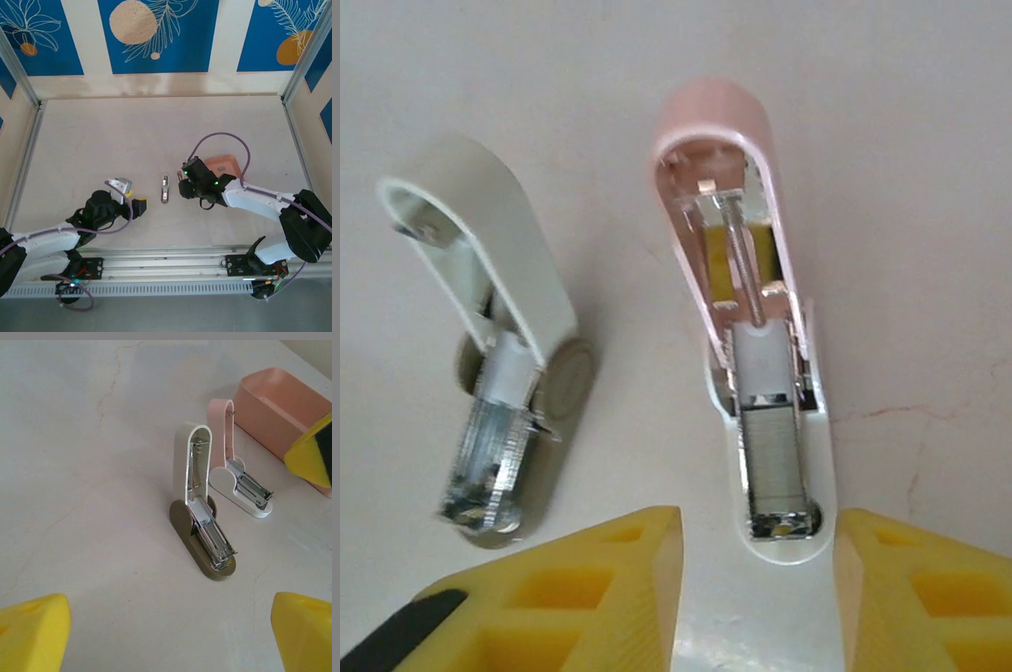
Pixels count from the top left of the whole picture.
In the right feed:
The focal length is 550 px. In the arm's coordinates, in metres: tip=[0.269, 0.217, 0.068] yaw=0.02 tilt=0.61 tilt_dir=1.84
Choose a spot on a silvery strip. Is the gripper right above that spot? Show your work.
Silvery strip: at (771, 449)
Where the gripper would land: (785, 496)
Gap right in the picture ≈ -0.003 m
Gap up in the picture ≈ 0.011 m
Picture right, in the arm's axes = (cos(yaw), sin(yaw)) = (cos(0.02), sin(0.02)) = (1.000, 0.020)
Picture up, in the arm's axes = (-sin(yaw), cos(yaw)) = (-0.020, 1.000)
Move = gap right × picture right + gap up × picture up = -0.003 × (1.000, 0.020) + 0.011 × (-0.020, 1.000) = (-0.003, 0.011) m
New position = tip + move = (0.269, 0.217) + (-0.003, 0.011) = (0.266, 0.228) m
Length of the move = √((-0.003)² + 0.011²) = 0.011 m
Lined up (within 0.02 m)? 0.011 < 0.02, so yes
